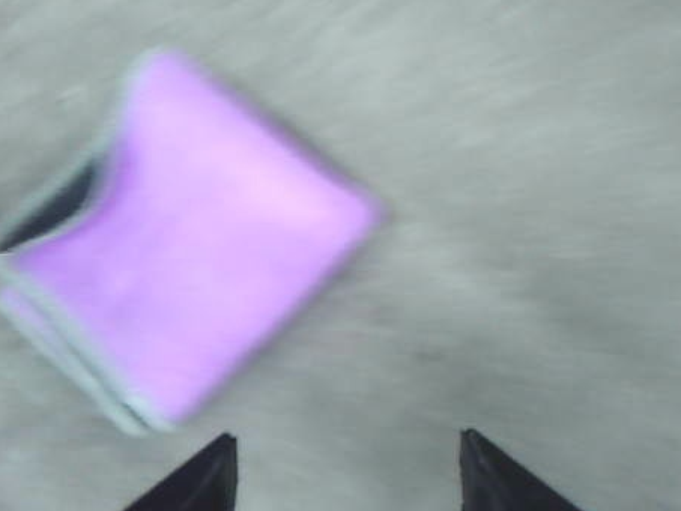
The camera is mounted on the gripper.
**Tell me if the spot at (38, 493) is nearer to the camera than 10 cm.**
no

